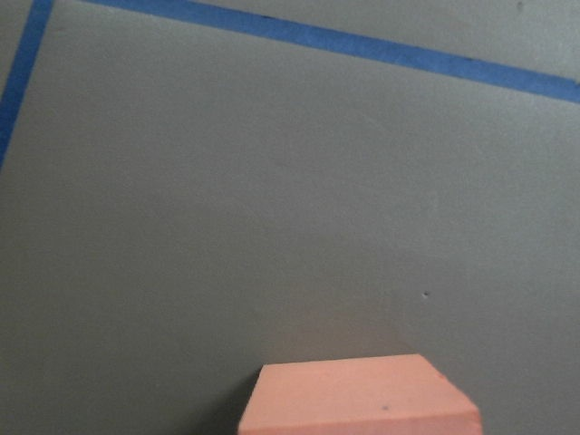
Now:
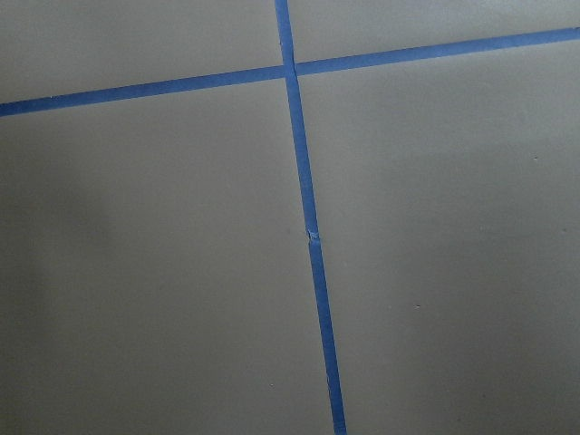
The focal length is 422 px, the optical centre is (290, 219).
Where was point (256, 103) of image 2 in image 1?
out of view
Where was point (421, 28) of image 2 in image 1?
out of view
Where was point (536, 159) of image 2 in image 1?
[426, 296]
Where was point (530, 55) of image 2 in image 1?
[479, 102]
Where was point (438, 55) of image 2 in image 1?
[308, 45]
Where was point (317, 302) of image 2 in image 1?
out of view
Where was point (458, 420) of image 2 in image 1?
out of view
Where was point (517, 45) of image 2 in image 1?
[459, 76]
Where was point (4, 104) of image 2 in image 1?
out of view
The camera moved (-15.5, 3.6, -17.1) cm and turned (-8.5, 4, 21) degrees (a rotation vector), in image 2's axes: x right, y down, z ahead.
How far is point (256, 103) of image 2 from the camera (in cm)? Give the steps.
Same point in image 1: out of view, so can't triangulate
Estimated depth ≈ 33.6 cm
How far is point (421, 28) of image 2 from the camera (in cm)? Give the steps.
Same point in image 1: out of view, so can't triangulate
Estimated depth ≈ 33.7 cm
